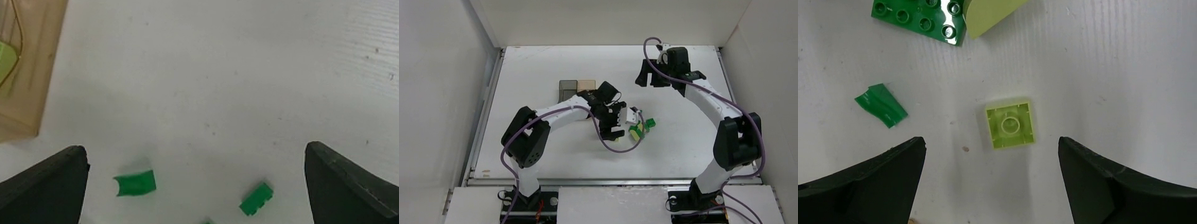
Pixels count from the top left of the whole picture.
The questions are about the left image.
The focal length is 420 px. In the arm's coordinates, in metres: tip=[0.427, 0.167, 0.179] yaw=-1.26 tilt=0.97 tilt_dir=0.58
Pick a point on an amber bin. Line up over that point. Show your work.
Amber bin: at (38, 0)
Spot straight below the gripper: (281, 135)
Offset right in the image ≈ -0.187 m
Offset up in the image ≈ 0.108 m
Image right, in the arm's axes = (cos(yaw), sin(yaw)) = (cos(-1.26), sin(-1.26)) = (0.306, -0.952)
Image up, in the arm's axes = (-sin(yaw), cos(yaw)) = (0.952, 0.306)
Move = offset right × image right + offset up × image up = -0.187 × (0.306, -0.952) + 0.108 × (0.952, 0.306) = (0.046, 0.211) m
New position = tip + move = (0.427, 0.167) + (0.046, 0.211) = (0.473, 0.378) m
Distance to move = √(0.046² + 0.211²) = 0.216 m
Lined up already (within 0.02 m)? 0.216 ≥ 0.02, so no
